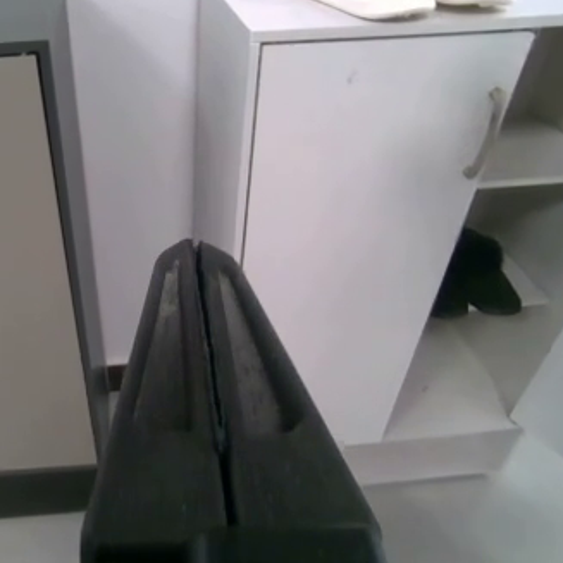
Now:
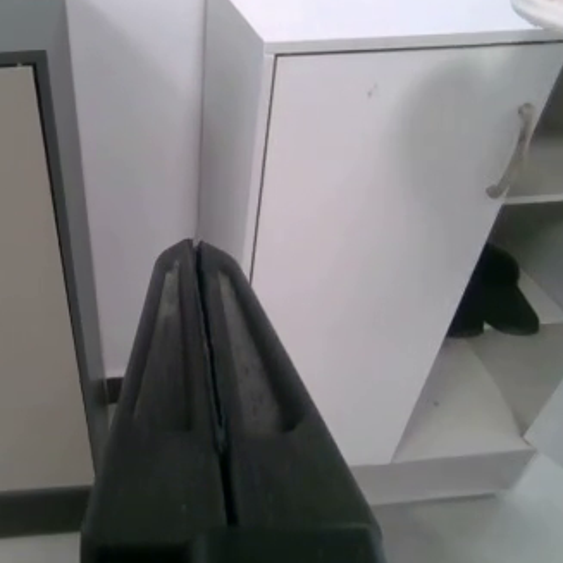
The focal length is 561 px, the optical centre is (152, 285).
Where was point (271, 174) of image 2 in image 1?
[259, 157]
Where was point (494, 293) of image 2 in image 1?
[479, 277]
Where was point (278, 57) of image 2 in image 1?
[263, 46]
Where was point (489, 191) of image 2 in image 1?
[465, 172]
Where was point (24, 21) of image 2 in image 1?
[27, 15]
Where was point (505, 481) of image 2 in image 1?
[493, 461]
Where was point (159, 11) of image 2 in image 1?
[154, 7]
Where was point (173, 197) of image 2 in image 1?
[169, 186]
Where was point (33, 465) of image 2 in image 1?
[36, 444]
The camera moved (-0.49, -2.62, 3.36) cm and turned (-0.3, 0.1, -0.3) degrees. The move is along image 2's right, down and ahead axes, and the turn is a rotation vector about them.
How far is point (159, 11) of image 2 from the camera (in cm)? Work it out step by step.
In image 1: (154, 7)
Lens distortion: small
With the camera's turn undone = (154, 7) rotated by (0.3, -0.1, 0.3) degrees = (154, 3)
Parallax in y = 3 - 11 = -8 px, too small to triangulate
Depth: about 67.0 cm
